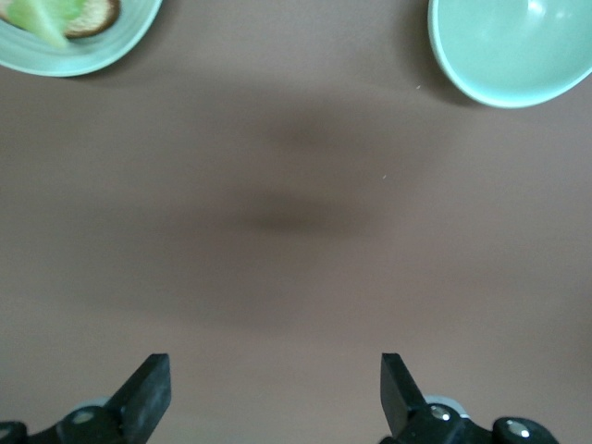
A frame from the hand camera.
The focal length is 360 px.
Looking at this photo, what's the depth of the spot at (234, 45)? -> around 11 inches
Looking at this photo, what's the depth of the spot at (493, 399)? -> around 18 inches
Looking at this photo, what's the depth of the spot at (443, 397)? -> around 18 inches
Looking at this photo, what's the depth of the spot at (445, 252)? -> around 15 inches
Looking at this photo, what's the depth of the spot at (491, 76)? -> around 11 inches
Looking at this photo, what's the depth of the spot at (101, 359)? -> around 17 inches
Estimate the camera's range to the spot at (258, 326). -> around 16 inches
